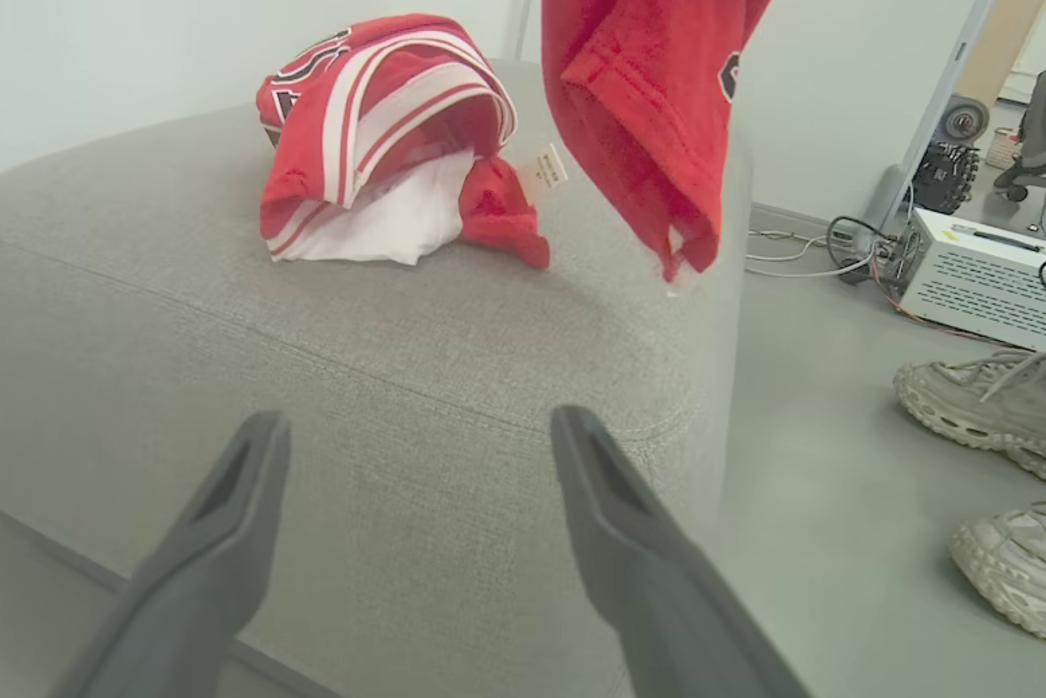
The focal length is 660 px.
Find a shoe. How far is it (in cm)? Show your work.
Location: (995, 402)
Edges: (1003, 452), (1045, 353)
Span in pixels = sqrt((1045 - 1003)^2 + (452 - 353)^2) = 108 px
Real span ≈ 13.7 cm
Distance from the camera = focal length * real span / span in pixels = 660 * 13.7 / 108 = 83.7 cm
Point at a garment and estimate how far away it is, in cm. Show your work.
Location: (386, 100)
Edges: (402, 16), (402, 261)
Span in pixels = 261 - 16 = 245 px
Real span ≈ 13.8 cm
Distance from the camera = focal length * real span / span in pixels = 660 * 13.8 / 245 = 37.2 cm
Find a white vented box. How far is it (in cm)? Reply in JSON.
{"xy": [971, 261], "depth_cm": 107.7}
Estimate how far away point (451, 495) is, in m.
0.304
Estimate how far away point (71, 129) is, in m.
0.638
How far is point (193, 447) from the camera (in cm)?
35.1
